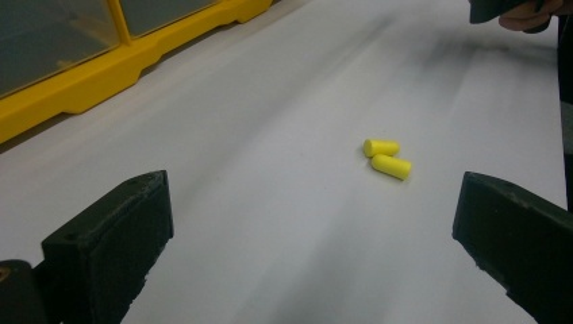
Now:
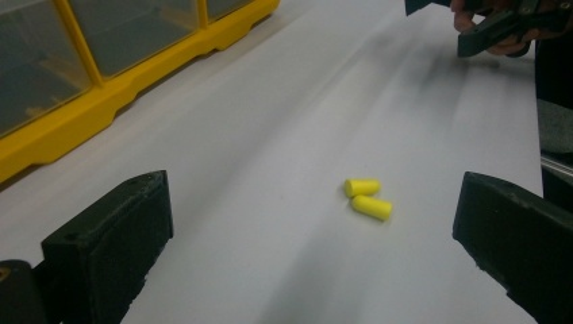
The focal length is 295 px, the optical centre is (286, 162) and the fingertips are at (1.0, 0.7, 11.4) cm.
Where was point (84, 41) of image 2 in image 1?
[117, 0]
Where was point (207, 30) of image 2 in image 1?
[230, 1]
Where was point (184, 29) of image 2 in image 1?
out of view
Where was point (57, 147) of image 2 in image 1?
[86, 99]
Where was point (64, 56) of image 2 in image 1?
[95, 14]
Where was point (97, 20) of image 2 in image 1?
out of view
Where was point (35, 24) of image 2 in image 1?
out of view
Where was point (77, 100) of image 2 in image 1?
[106, 55]
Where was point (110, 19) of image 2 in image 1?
out of view
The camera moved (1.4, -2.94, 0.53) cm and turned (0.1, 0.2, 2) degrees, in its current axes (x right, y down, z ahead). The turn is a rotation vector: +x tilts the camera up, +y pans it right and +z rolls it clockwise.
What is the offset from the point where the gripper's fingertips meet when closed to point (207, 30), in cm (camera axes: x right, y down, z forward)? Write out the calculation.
Match in image 1: (230, 1)
Lens distortion: small
With the camera's turn undone = (230, 1) rotated by (-0.1, -0.2, -2) degrees = (223, 4)
Disparity in y = 4 - 30 = -26 px
Pixels from centre = 4 - 162 = -158 px
Depth = (focal length * move down - pixels from centre * move ahead) / disparity = (295 * (-2.94) - (-158) * 0.53) / (-26) = (-867.3 - (-83.74)) / (-26) = -783.56 / (-26) = 30.1 cm
Right of the camera ≈ -8.2 cm
Down from the camera ≈ -13.6 cm
Offset = (right, down, depth) - fingertips = (-8.2, -13.6, 30.1) - (1.0, 0.7, 11.4) = (-9.2, -14.3, 18.7) cm
Between the fingers? no
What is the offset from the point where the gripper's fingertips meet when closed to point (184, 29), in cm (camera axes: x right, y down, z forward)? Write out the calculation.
Match in image 1: out of view, so can't triangulate
Depth ≈ 27.2 cm
Right of the camera ≈ -9.5 cm
Down from the camera ≈ -12.4 cm
Offset = (right, down, depth) - fingertips = (-9.5, -12.4, 27.2) - (1.0, 0.7, 11.4) = (-10.5, -13.1, 15.8) cm
Between the fingers? no
